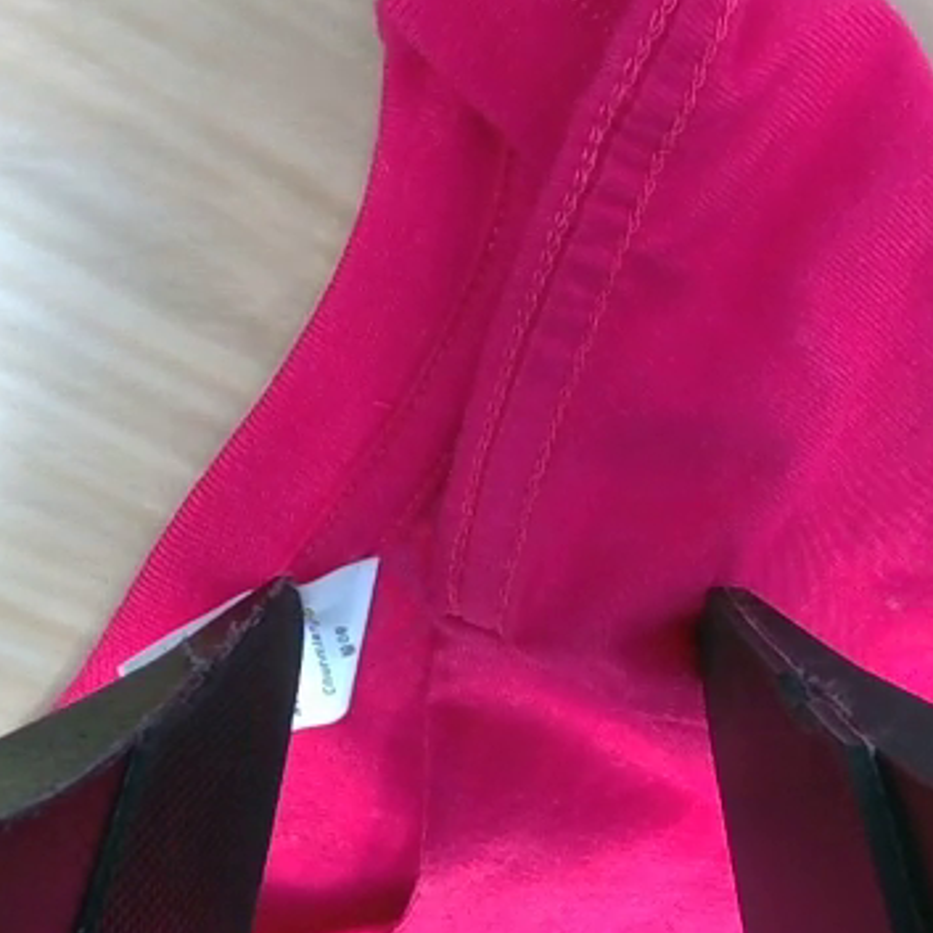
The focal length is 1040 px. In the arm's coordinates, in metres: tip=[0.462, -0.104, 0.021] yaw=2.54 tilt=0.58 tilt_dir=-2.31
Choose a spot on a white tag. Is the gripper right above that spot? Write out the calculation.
White tag: pixel (342, 598)
Where the gripper would land: (505, 613)
Error right in the picture ≈ -0.023 m
Error up in the picture ≈ 0.002 m
Picture right, in the arm's axes = (cos(yaw), sin(yaw)) = (cos(2.54), sin(2.54)) = (-0.824, 0.566)
Picture up, in the arm's axes = (-sin(yaw), cos(yaw)) = (-0.566, -0.824)
Move = error right * picture right + error up * picture up = -0.023 * (-0.824, 0.566) + 0.002 * (-0.566, -0.824) = (0.018, -0.015) m
New position = tip + move = (0.462, -0.104) + (0.018, -0.015) = (0.480, -0.119) m
Distance to move = sqrt(0.018^2 + (-0.015)^2) = 0.023 m
Lined up (within 0.02 m)? 0.023 >= 0.02, so no
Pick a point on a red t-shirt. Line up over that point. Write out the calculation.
Red t-shirt: pixel (693, 310)
Where the gripper would land: (505, 613)
Error right in the picture ≈ 0.025 m
Error up in the picture ≈ 0.044 m
Picture right, in the arm's axes = (cos(yaw), sin(yaw)) = (cos(2.54), sin(2.54)) = (-0.824, 0.566)
Picture up, in the arm's axes = (-sin(yaw), cos(yaw)) = (-0.566, -0.824)
Move = error right * picture right + error up * picture up = 0.025 * (-0.824, 0.566) + 0.044 * (-0.566, -0.824) = (-0.046, -0.022) m
New position = tip + move = (0.462, -0.104) + (-0.046, -0.022) = (0.416, -0.126) m
Distance to move = sqrt((-0.046)^2 + (-0.022)^2) = 0.051 m
Already lined up (within 0.02 m)? 0.051 >= 0.02, so no
